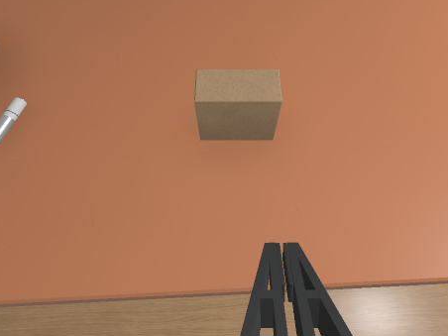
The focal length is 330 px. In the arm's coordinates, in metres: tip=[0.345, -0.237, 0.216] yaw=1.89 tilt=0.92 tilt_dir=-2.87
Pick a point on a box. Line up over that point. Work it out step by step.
Box: at (237, 103)
Going straight down, the gripper lands at: (257, 284)
Gap right in the picture ≈ -0.014 m
Gap up in the picture ≈ 0.111 m
Picture right, in the arm's axes = (cos(yaw), sin(yaw)) = (cos(1.89), sin(1.89)) = (-0.314, 0.949)
Picture up, in the arm's axes = (-sin(yaw), cos(yaw)) = (-0.949, -0.314)
Move = gap right × picture right + gap up × picture up = -0.014 × (-0.314, 0.949) + 0.111 × (-0.949, -0.314) = (-0.101, -0.048) m
New position = tip + move = (0.345, -0.237) + (-0.101, -0.048) = (0.244, -0.285) m
Distance to move = √((-0.101)² + (-0.048)²) = 0.112 m
Already lined up (within 0.02 m)? 0.112 ≥ 0.02, so no
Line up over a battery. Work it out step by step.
Battery: at (5, 122)
Going straight down, the gripper lands at: (257, 284)
Gap right in the picture ≈ -0.205 m
Gap up in the picture ≈ 0.122 m
Picture right, in the arm's axes = (cos(yaw), sin(yaw)) = (cos(1.89), sin(1.89)) = (-0.314, 0.949)
Picture up, in the arm's axes = (-sin(yaw), cos(yaw)) = (-0.949, -0.314)
Move = gap right × picture right + gap up × picture up = -0.205 × (-0.314, 0.949) + 0.122 × (-0.949, -0.314) = (-0.051, -0.233) m
New position = tip + move = (0.345, -0.237) + (-0.051, -0.233) = (0.294, -0.470) m
Distance to move = √((-0.051)² + (-0.233)²) = 0.239 m
Already lined up (within 0.02 m)? 0.239 ≥ 0.02, so no
